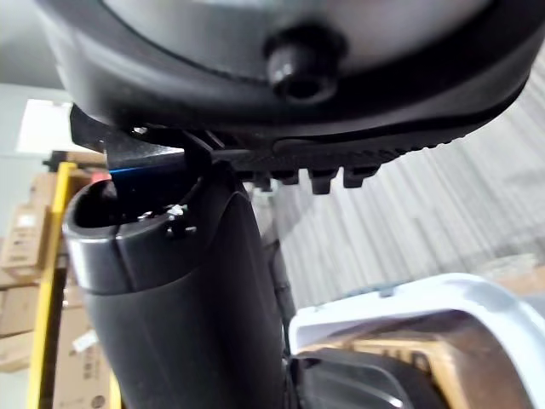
Depth reading at point column 218, row 135? Use a full sentence. Point column 218, row 135 appears at a camera distance of 0.061 m.
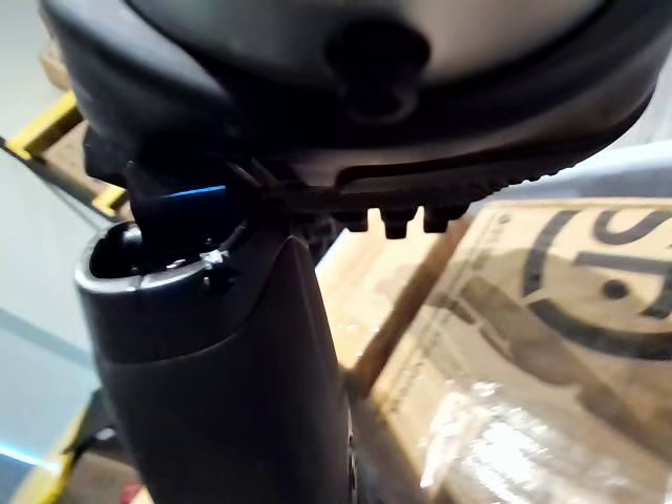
Depth reading at point column 625, row 467? Use a full sentence. Point column 625, row 467 appears at a camera distance of 0.104 m.
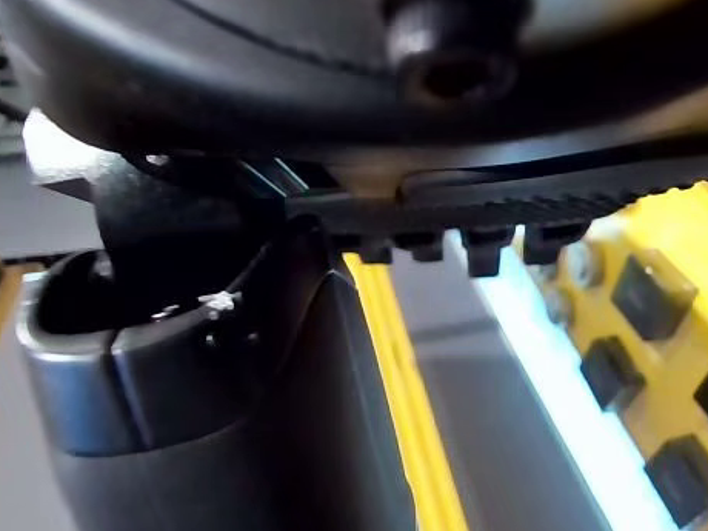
Depth reading at point column 588, row 211? Use a full sentence. Point column 588, row 211 appears at a camera distance of 0.076 m.
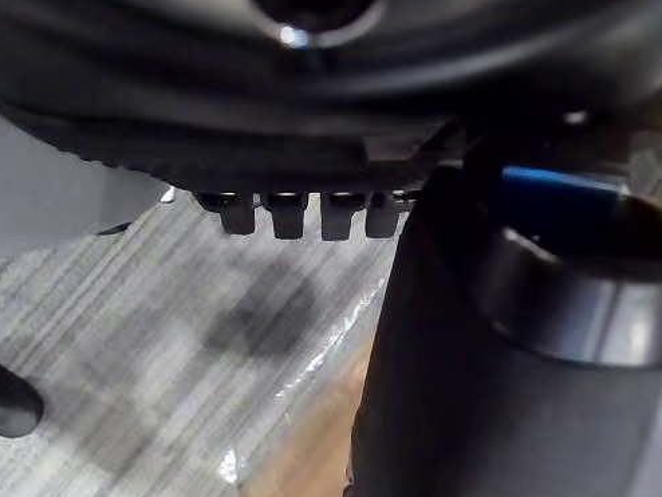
Depth reading at point column 129, row 324? Use a full sentence. Point column 129, row 324 appears at a camera distance of 0.557 m.
